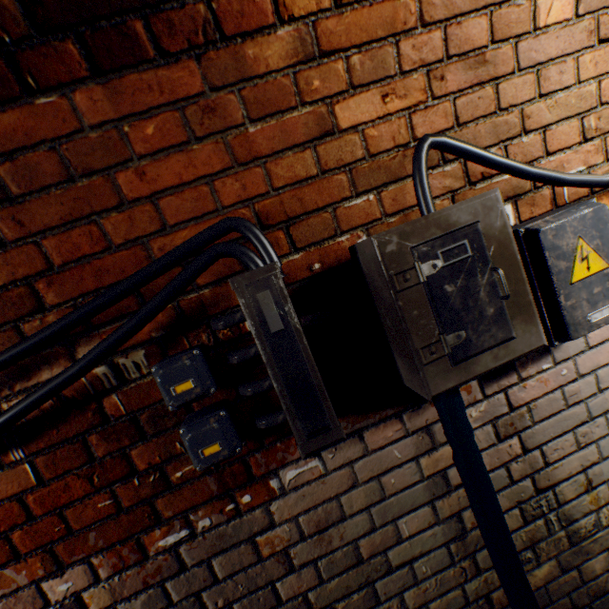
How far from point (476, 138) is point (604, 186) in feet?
1.56

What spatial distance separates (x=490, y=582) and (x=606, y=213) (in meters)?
1.40

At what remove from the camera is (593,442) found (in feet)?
3.97

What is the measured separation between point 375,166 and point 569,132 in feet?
2.37

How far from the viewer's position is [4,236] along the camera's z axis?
78 cm

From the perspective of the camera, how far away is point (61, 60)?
701 mm

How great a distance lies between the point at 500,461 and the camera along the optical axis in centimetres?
115

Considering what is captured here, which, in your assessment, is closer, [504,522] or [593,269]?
[593,269]

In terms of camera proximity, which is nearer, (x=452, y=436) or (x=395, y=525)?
(x=452, y=436)

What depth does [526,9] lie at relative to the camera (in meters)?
0.92

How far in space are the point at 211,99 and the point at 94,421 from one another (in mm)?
973

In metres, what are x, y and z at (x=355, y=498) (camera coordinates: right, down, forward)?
(0.18, 0.68, 1.07)

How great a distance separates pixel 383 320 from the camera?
91 cm

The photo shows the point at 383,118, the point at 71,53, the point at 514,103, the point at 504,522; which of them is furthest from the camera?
the point at 504,522

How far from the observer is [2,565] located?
2.99 feet

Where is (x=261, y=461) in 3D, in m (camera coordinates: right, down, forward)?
(-0.14, 0.52, 1.01)

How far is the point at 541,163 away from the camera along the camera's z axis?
1.05 meters

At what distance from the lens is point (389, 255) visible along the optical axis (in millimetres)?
782

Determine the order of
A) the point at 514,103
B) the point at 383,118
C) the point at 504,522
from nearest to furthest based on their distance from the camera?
the point at 383,118 → the point at 514,103 → the point at 504,522

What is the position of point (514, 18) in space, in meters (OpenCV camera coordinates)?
(0.63, -0.86, 0.92)

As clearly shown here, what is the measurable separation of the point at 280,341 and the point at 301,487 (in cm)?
58

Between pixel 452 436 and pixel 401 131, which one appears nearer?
pixel 401 131

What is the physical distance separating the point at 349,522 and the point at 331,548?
109 mm
